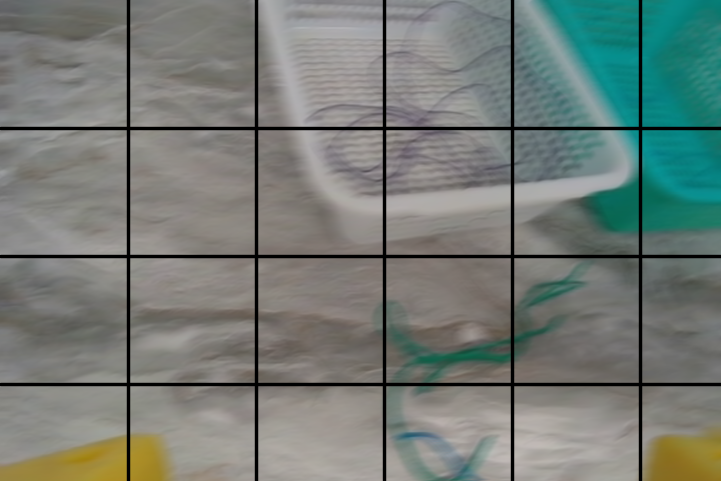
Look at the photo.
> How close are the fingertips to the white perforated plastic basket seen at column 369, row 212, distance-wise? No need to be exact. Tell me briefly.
approx 219 millimeters
